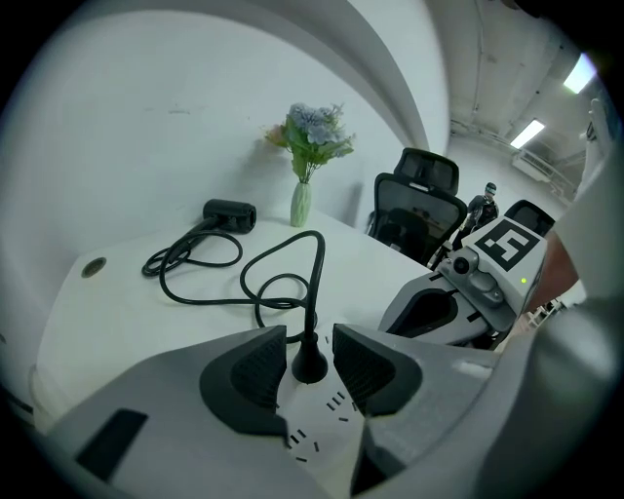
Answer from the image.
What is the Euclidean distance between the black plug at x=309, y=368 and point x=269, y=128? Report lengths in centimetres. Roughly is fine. 54
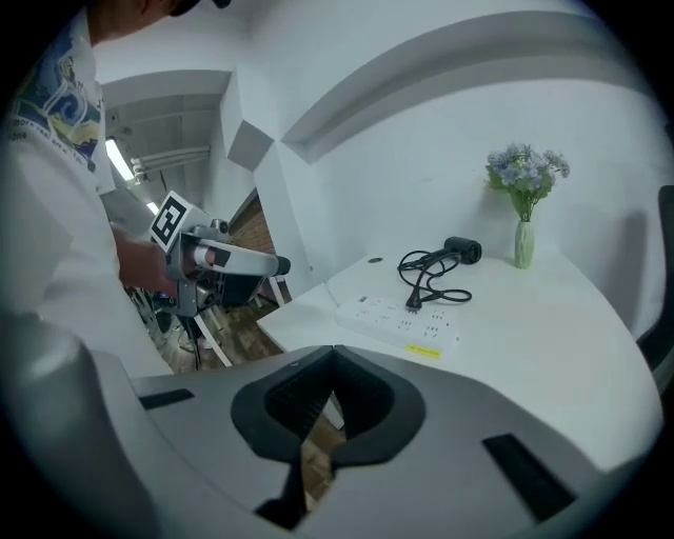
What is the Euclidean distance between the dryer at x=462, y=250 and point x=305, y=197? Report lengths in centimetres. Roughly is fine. 80
